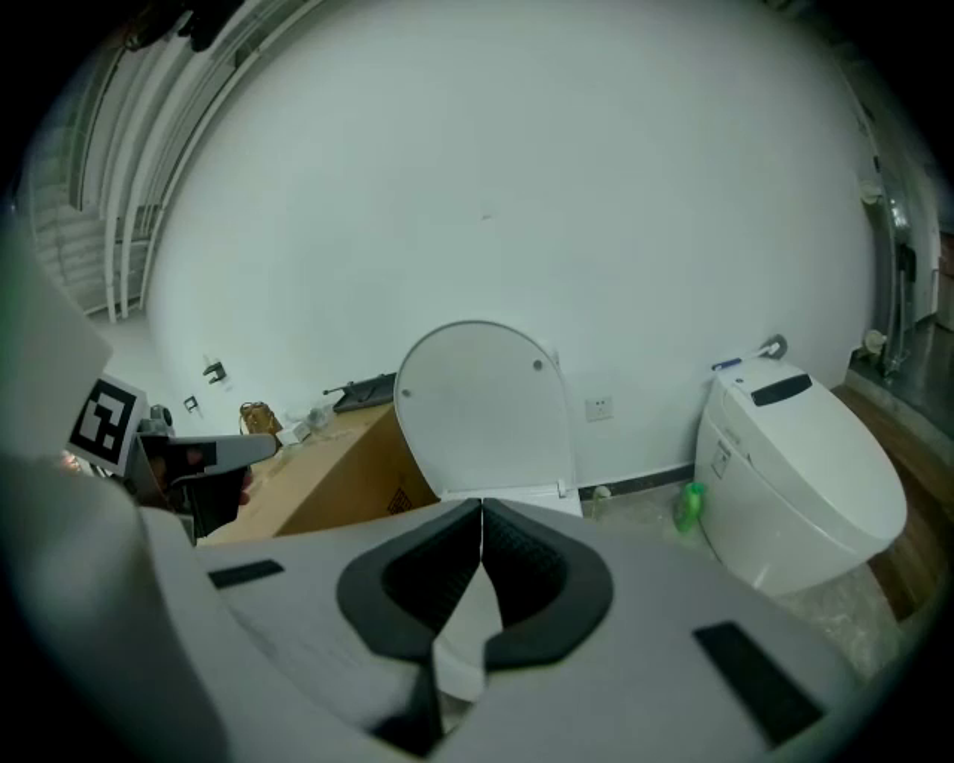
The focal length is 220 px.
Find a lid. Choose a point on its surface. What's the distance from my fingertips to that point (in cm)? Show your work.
Where the fingertips would meet: pixel (466, 491), depth ≈ 10.7 cm
Lid: pixel (486, 410), depth ≈ 44.7 cm
Forward = object depth - fingertip depth = 44.7 - 10.7 = 34.0 cm
Right of the fingertips ≈ 2.0 cm
Down from the fingertips ≈ -0.3 cm
Distance = sqrt(forward^2 + right^2 + down^2) = sqrt(34.0^2 + 2.0^2 + (-0.3)^2) = 34.1 cm
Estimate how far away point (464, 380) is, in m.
0.436
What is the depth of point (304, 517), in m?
0.306
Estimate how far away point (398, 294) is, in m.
0.609
